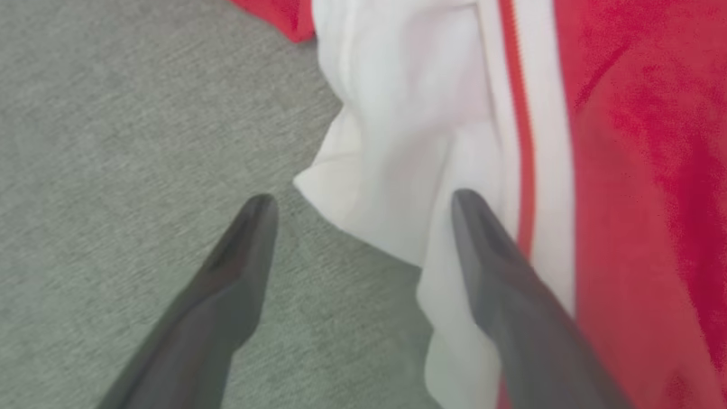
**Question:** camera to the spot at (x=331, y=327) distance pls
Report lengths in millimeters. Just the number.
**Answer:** 138

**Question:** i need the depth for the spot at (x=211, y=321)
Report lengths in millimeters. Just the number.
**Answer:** 73

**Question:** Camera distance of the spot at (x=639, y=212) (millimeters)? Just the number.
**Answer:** 97

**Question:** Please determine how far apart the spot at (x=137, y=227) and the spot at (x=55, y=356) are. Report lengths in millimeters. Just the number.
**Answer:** 51

